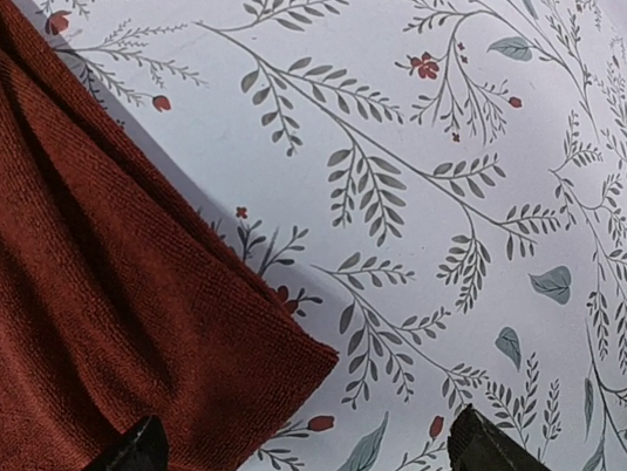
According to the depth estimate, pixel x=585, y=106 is 18.2 centimeters from the camera.
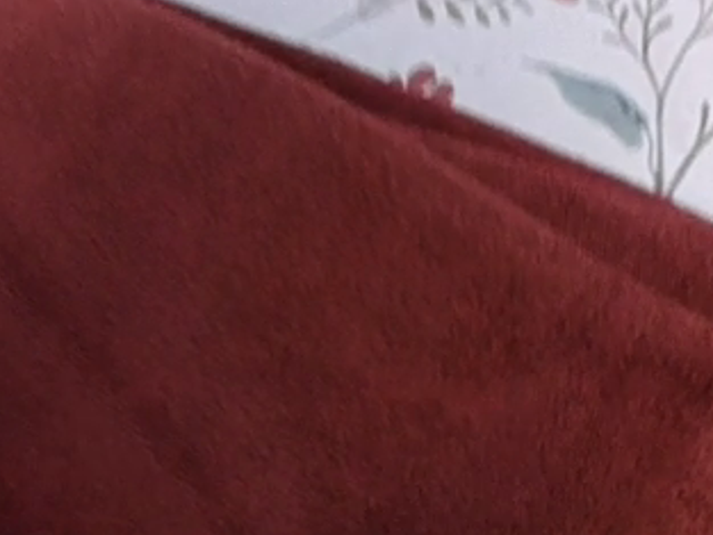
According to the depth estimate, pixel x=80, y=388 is 14.2 centimeters from the camera.
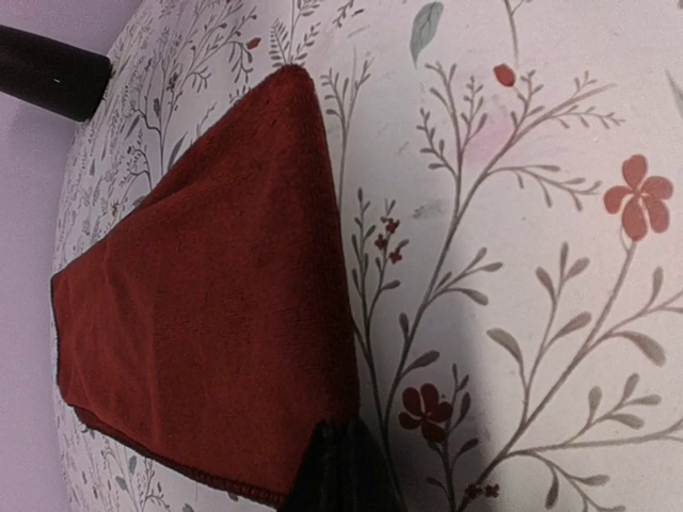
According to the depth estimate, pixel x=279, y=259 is 10.9 centimeters from the camera.
